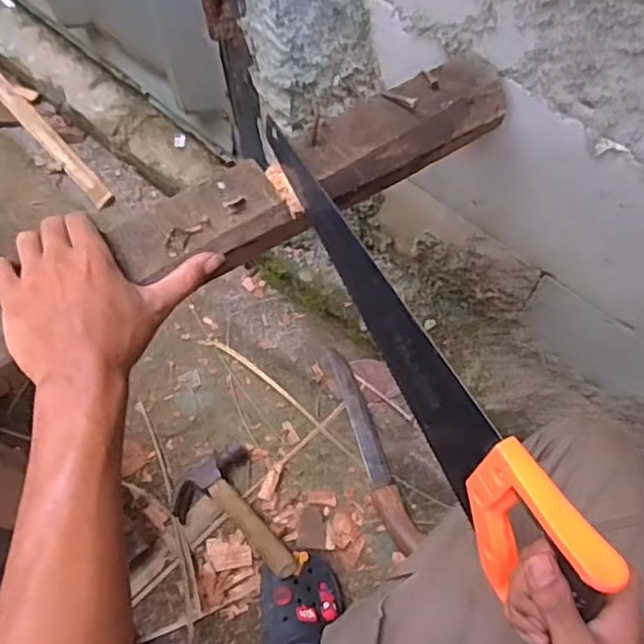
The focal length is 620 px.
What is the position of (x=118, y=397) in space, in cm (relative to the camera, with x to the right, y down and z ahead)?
(-13.3, 5.2, 41.3)

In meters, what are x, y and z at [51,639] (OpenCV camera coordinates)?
(-0.136, 0.160, 0.303)

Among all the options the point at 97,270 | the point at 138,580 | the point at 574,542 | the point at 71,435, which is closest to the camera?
the point at 574,542

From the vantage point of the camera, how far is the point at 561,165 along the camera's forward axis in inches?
23.25

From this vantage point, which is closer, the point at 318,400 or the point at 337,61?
the point at 337,61

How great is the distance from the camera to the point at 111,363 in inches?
16.48

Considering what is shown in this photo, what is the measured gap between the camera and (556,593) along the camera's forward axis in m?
0.322

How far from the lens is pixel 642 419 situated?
0.763 metres

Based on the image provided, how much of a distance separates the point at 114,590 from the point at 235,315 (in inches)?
26.60

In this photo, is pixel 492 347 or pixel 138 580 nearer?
pixel 138 580

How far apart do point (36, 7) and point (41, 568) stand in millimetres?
1101

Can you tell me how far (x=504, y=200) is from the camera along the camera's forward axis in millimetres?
675

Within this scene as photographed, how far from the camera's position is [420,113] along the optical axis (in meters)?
0.540

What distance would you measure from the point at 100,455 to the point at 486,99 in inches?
16.89

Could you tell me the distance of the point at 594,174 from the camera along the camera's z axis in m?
0.570

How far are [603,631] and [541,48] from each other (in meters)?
0.442

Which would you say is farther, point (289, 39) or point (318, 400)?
point (318, 400)

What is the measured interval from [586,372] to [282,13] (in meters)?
0.548

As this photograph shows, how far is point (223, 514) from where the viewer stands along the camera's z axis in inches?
32.71

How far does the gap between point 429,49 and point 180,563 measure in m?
0.663

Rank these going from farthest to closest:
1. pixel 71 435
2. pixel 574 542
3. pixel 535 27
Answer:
pixel 535 27 > pixel 71 435 > pixel 574 542

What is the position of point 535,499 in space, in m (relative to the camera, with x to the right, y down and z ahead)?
(0.121, 0.102, 0.337)

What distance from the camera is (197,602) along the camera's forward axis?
77.5 centimetres
